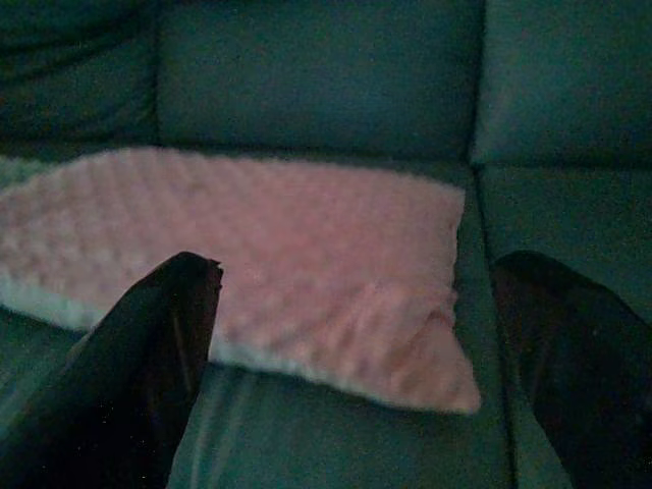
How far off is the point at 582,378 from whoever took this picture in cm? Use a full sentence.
In camera coordinates, the point at 582,378 has a depth of 6.9 centimeters.

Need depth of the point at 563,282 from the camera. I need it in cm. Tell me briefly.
The point at 563,282 is at a depth of 7.9 centimeters.

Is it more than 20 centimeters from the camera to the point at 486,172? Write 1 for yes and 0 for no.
1

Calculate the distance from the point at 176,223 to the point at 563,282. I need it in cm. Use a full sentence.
The distance of the point at 176,223 from the point at 563,282 is about 28.9 centimeters.

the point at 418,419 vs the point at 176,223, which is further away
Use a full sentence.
Of the pair the point at 418,419 and the point at 176,223, the one farther out is the point at 176,223.

